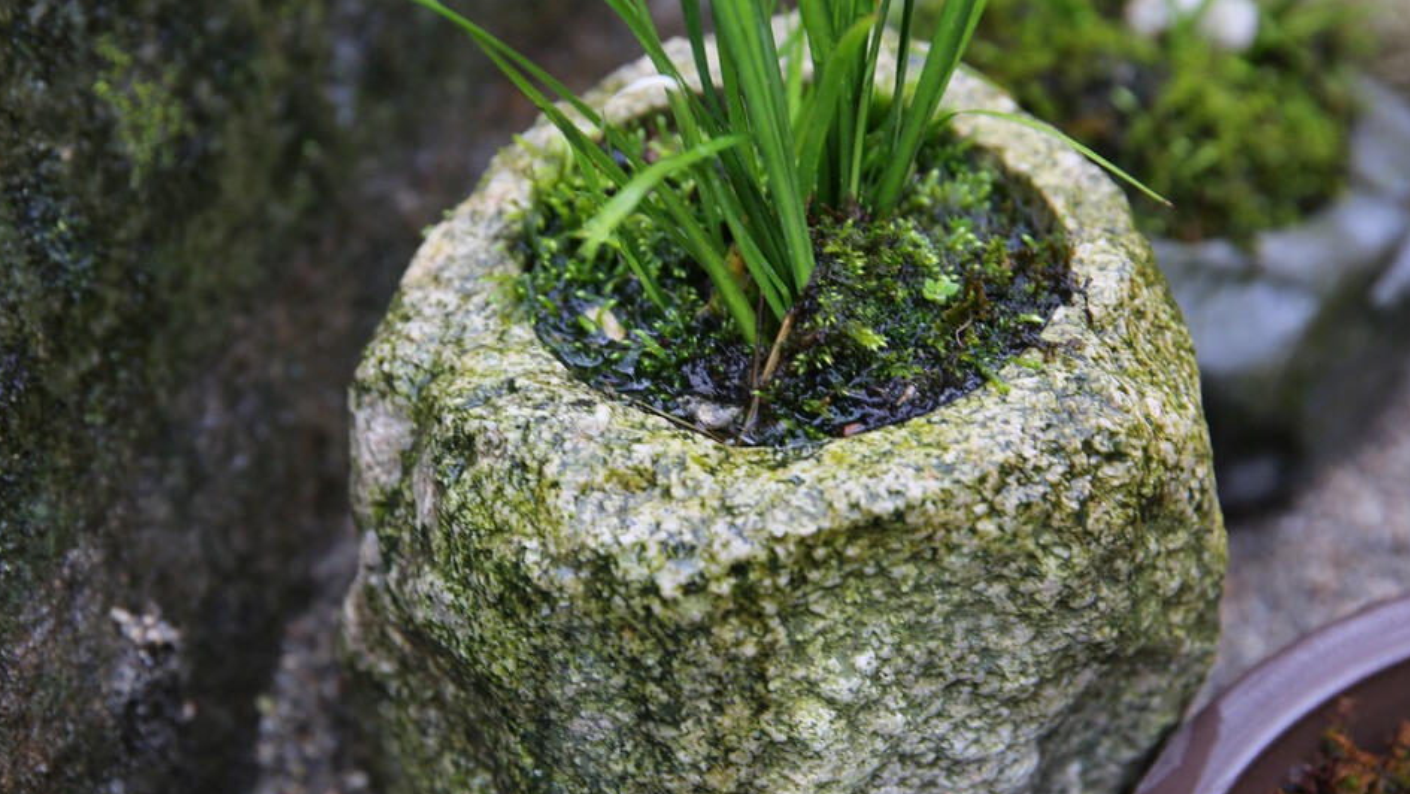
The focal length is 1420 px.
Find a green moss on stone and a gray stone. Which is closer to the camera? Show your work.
Green moss on stone: at (1172, 93), depth: about 41.5 cm
Gray stone: at (775, 635), depth: about 23.3 cm
Comparison: 23.3 < 41.5
Closer: gray stone
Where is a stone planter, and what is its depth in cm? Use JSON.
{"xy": [1331, 296], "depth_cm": 40.2}
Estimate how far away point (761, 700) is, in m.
0.24
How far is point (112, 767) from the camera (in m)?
0.30
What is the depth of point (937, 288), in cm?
26.2
